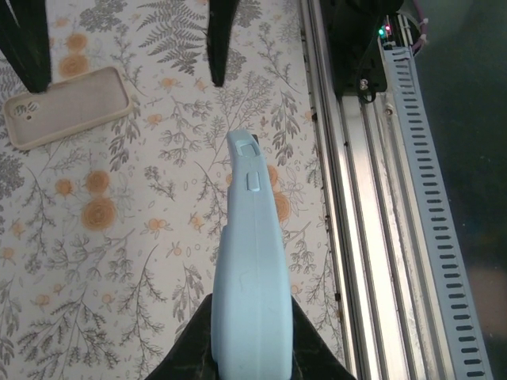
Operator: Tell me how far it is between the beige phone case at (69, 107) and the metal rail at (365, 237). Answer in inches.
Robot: 15.8 in.
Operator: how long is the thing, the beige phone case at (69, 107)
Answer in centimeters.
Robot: 15.2 cm.
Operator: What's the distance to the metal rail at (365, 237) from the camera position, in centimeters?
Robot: 39.8 cm.
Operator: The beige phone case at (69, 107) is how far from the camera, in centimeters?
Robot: 43.8 cm.
